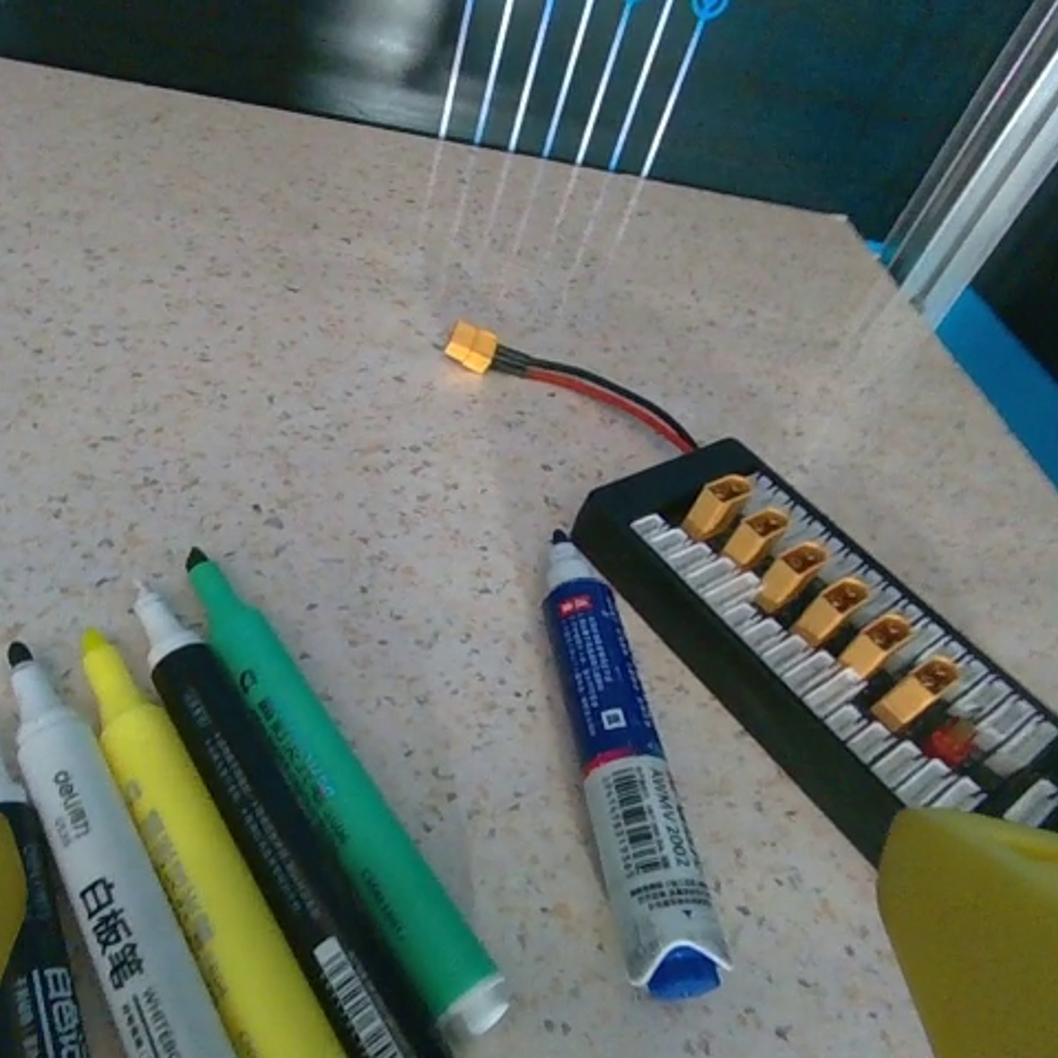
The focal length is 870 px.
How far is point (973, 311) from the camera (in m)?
0.462
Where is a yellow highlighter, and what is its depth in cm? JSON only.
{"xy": [267, 1008], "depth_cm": 14.3}
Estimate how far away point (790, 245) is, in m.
0.436
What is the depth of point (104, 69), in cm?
40.7
